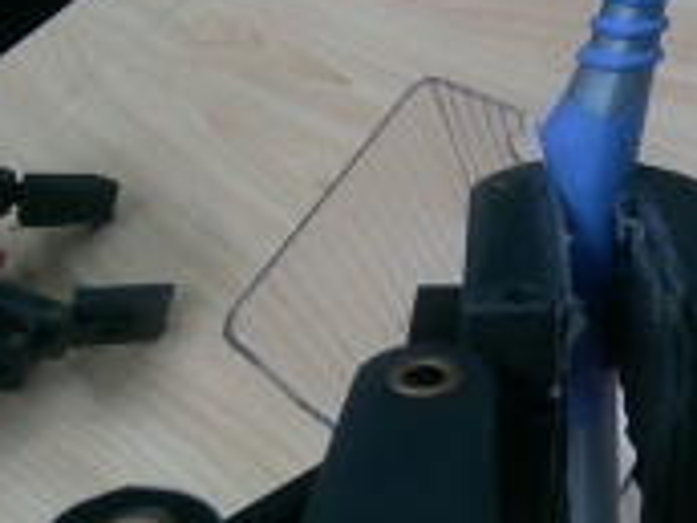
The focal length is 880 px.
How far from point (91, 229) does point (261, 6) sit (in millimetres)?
160

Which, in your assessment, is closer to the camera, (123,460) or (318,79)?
(123,460)

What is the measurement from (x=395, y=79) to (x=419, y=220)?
183 millimetres

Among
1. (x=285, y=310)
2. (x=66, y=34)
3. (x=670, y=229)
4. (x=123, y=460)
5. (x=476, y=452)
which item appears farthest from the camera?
(x=66, y=34)

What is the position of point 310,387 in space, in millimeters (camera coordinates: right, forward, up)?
(-10, 256, -35)

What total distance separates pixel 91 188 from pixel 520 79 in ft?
0.662

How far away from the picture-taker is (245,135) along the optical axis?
17.42 inches

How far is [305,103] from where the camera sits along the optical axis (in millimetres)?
440

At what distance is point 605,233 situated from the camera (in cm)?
9.8

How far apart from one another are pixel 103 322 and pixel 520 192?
28.3 centimetres

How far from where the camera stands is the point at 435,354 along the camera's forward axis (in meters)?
0.076

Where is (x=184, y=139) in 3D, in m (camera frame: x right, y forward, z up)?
(-0.080, 0.457, 0.062)

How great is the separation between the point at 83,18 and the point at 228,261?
0.804 feet

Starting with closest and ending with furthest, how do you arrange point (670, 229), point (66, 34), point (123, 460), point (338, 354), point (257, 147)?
point (670, 229) < point (338, 354) < point (123, 460) < point (257, 147) < point (66, 34)

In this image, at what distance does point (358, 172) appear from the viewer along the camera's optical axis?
0.239 meters

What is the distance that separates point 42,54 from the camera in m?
0.547

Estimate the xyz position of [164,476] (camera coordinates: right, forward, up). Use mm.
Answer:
(-65, 340, -78)

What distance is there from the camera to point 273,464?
326 millimetres

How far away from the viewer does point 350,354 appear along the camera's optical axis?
266 mm

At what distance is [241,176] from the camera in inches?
16.78

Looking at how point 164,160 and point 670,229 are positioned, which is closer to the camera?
point 670,229

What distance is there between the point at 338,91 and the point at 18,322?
0.184 m

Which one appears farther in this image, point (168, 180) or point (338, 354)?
point (168, 180)
